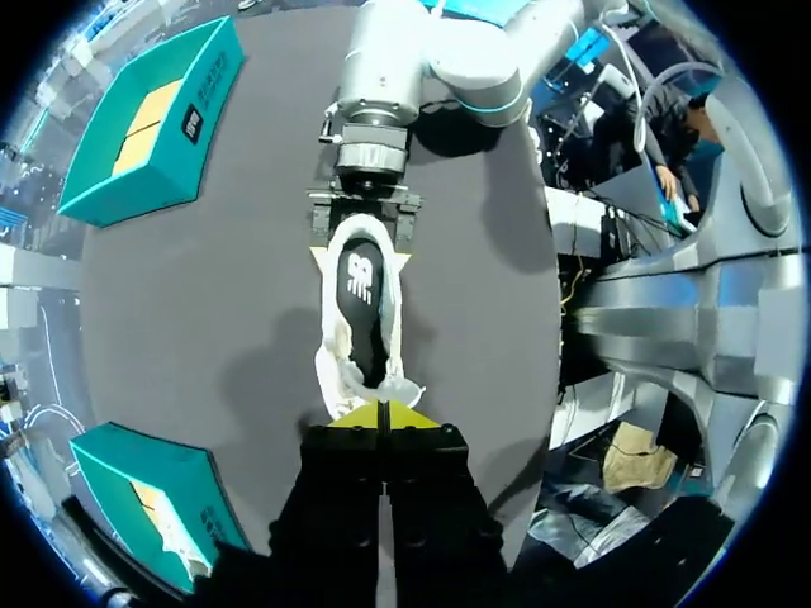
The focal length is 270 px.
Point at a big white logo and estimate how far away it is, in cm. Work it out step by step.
Position in the image: (359, 284)
Edge pixels: (359, 297), (361, 257)
Size in pixels = √((361 - 359)² + (297 - 257)²) = 40 px
Actual size ≈ 4.9 cm
Distance from the camera = focal length × actual size / size in pixels = 270 × 4.9 / 40 = 33.1 cm
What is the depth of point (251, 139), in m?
0.336
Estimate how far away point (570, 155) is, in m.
1.239
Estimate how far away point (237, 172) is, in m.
0.333
